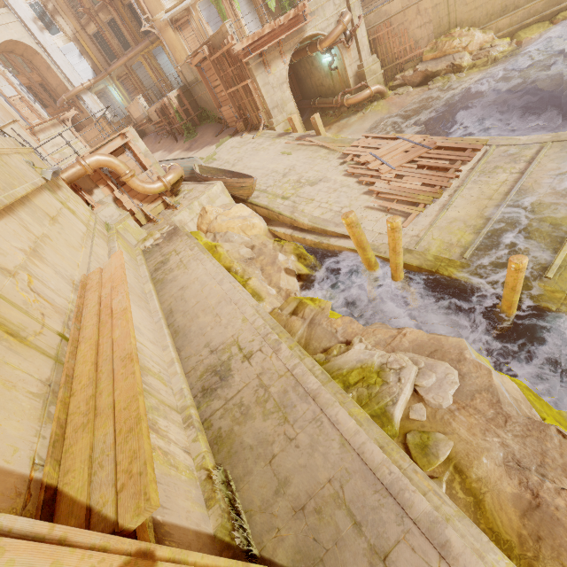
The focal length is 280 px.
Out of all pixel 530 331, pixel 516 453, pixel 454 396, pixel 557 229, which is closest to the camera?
pixel 516 453

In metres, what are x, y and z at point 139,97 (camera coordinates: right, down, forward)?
(-12.80, -16.58, 25.20)

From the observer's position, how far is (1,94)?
24.2 meters

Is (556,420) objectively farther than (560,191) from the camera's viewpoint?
No

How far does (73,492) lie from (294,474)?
200 cm

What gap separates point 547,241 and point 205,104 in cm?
2337

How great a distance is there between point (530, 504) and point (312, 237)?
886 centimetres

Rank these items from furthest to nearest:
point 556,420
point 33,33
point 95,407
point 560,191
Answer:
point 33,33
point 560,191
point 556,420
point 95,407

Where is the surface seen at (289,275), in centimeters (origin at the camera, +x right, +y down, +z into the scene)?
(19, -28, 951)

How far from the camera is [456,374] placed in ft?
14.5

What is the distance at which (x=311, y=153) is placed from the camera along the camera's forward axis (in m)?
14.5

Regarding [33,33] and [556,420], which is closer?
[556,420]

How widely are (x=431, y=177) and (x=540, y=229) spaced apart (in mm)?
3958

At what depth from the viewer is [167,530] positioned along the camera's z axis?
2287 millimetres

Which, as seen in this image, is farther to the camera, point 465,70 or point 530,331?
point 465,70

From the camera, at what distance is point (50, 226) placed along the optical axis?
18.1 feet

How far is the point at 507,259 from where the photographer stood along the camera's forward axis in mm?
6941

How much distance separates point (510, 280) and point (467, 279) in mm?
1656

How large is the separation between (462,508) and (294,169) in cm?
1350

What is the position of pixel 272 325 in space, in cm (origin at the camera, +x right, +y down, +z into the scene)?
(-21, 79, 530)

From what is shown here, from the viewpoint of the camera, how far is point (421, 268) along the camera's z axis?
7754 mm

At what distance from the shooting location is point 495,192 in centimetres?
859

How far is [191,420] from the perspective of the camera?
3820mm
